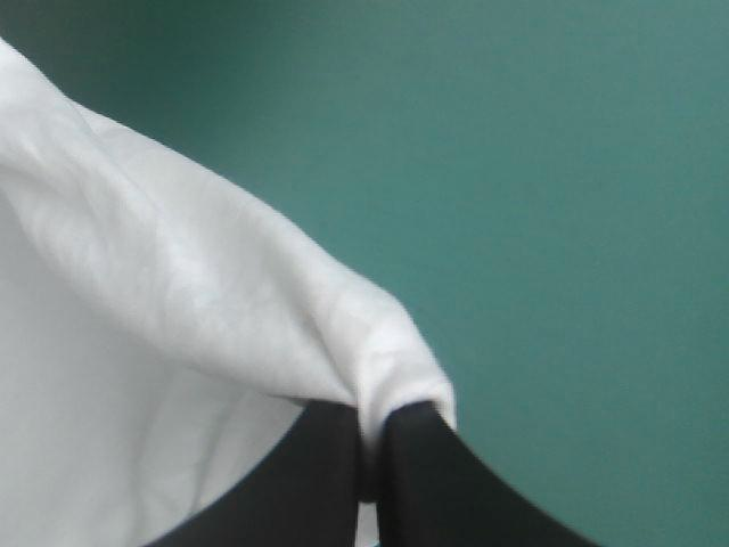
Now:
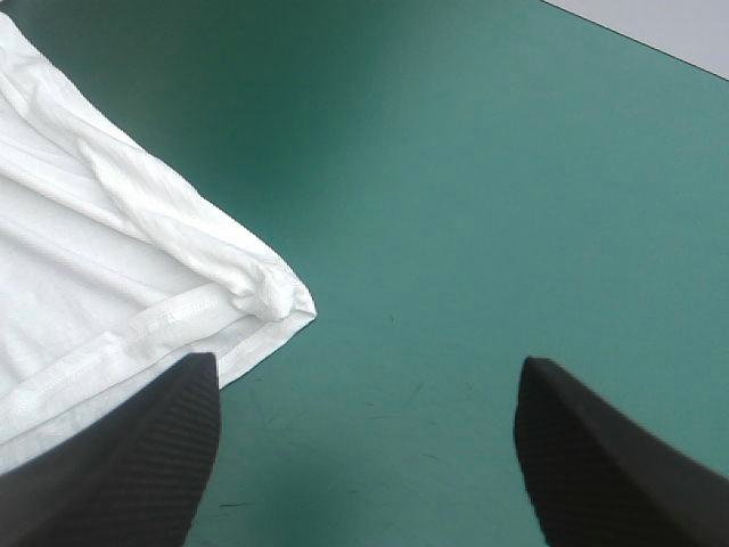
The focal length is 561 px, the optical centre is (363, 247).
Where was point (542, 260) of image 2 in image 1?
[511, 147]
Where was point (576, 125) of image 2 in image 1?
out of view
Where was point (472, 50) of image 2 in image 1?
out of view
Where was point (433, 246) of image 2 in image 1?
[373, 130]
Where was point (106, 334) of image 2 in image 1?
out of view
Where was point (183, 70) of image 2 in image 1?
out of view
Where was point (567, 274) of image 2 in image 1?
[540, 164]
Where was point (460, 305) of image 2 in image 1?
[408, 208]
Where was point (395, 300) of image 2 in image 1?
[324, 203]
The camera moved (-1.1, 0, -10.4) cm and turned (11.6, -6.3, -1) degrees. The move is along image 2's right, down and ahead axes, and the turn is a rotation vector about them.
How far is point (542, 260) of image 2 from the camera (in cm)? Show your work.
Same point in image 1: (511, 147)
Lens distortion: small
With the camera's turn undone = (511, 147) rotated by (-11.6, 6.3, 1) degrees = (577, 263)
Disparity in x = 577 - 542 = 35 px
Pixels from centre = 577 - 363 = 214 px
Depth = (focal length * move right - pixels from centre * move ahead) / disparity = (561 * (-1.1) - 214 * (-10.4)) / 35 = (-617.1 - (-2225.6)) / 35 = 1608.5 / 35 = 46.0 cm
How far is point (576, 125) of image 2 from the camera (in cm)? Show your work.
Same point in image 1: out of view, so can't triangulate
Depth ~ 50.7 cm
